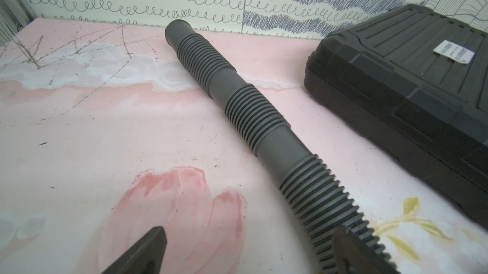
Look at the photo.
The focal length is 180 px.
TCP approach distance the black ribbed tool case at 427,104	10.5 centimetres
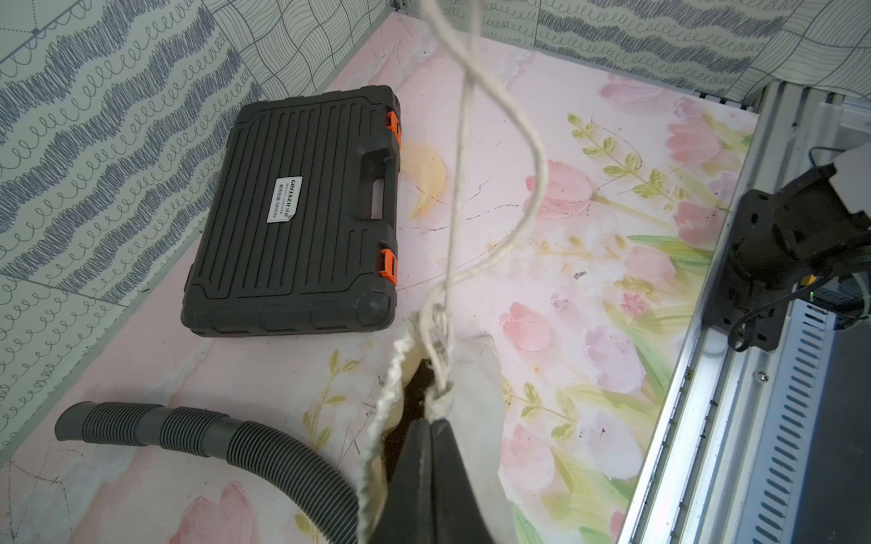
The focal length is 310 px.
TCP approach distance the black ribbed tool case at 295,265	28.7 centimetres
